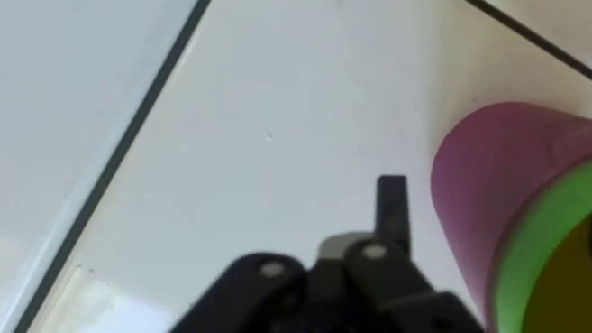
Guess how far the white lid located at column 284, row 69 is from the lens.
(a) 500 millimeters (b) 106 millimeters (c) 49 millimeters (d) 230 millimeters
d

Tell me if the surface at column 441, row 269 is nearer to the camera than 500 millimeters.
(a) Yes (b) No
a

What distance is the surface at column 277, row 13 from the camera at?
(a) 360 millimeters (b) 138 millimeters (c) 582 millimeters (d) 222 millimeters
d

